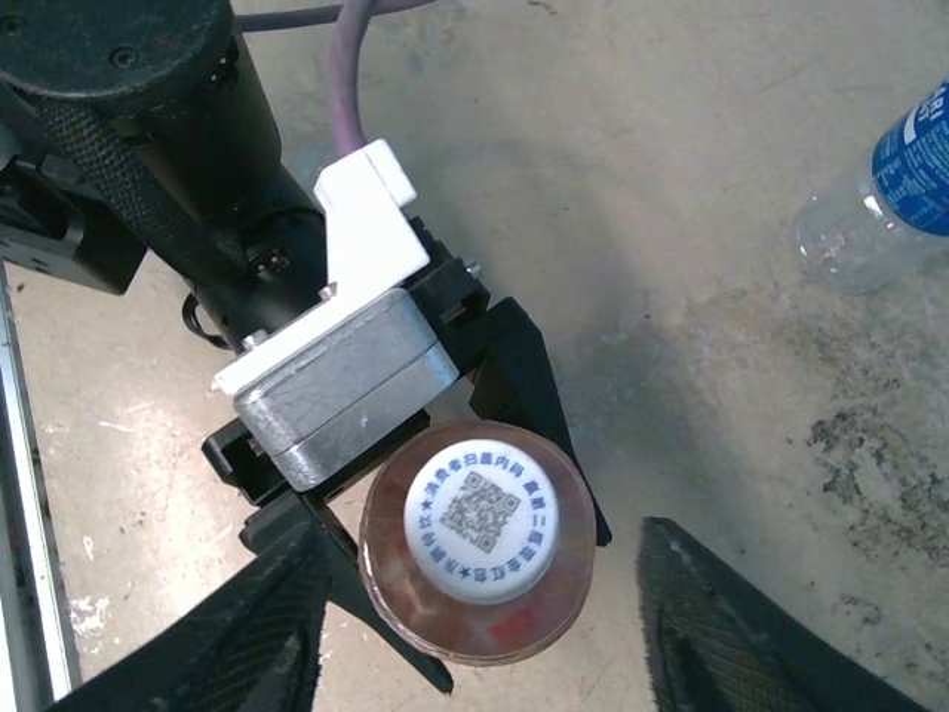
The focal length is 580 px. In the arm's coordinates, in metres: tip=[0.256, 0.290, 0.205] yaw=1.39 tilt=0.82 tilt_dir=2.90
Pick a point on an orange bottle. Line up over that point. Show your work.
Orange bottle: pixel (475, 631)
Where the gripper would land: (481, 551)
Gap right in the image ≈ 0.000 m
Gap up in the image ≈ -0.014 m
Image right, in the arm's axes = (cos(yaw), sin(yaw)) = (cos(1.39), sin(1.39)) = (0.180, 0.984)
Image up, in the arm's axes = (-sin(yaw), cos(yaw)) = (-0.984, 0.180)
Move = gap right * image right + gap up * image up = 0.000 * (0.180, 0.984) + (-0.014) * (-0.984, 0.180) = (0.014, -0.003) m
Goal = tip + move = (0.256, 0.290) + (0.014, -0.003) = (0.270, 0.287) m
Distance to move = sqrt(0.014^2 + (-0.003)^2) = 0.014 m
Lined up already (within 0.02 m)? 0.014 < 0.02, so yes
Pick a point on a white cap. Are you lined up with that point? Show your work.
White cap: pixel (482, 516)
Where the gripper would land: (481, 551)
Gap right in the image ≈ 0.001 m
Gap up in the image ≈ 0.006 m
Image right, in the arm's axes = (cos(yaw), sin(yaw)) = (cos(1.39), sin(1.39)) = (0.180, 0.984)
Image up, in the arm's axes = (-sin(yaw), cos(yaw)) = (-0.984, 0.180)
Move = gap right * image right + gap up * image up = 0.001 * (0.180, 0.984) + 0.006 * (-0.984, 0.180) = (-0.006, 0.002) m
Goal = tip + move = (0.256, 0.290) + (-0.006, 0.002) = (0.250, 0.292) m
Distance to move = sqrt((-0.006)^2 + 0.002^2) = 0.006 m
Lined up (within 0.02 m)? 0.006 < 0.02, so yes
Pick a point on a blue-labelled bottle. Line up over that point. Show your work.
Blue-labelled bottle: pixel (905, 163)
Where the gripper would land: (481, 551)
Gap right in the image ≈ 0.197 m
Gap up in the image ≈ 0.164 m
Image right, in the arm's axes = (cos(yaw), sin(yaw)) = (cos(1.39), sin(1.39)) = (0.180, 0.984)
Image up, in the arm's axes = (-sin(yaw), cos(yaw)) = (-0.984, 0.180)
Move = gap right * image right + gap up * image up = 0.197 * (0.180, 0.984) + 0.164 * (-0.984, 0.180) = (-0.126, 0.223) m
Goal = tip + move = (0.256, 0.290) + (-0.126, 0.223) = (0.130, 0.513) m
Distance to move = sqrt((-0.126)^2 + 0.223^2) = 0.256 m
Lined up already (within 0.02 m)? 0.256 >= 0.02, so no
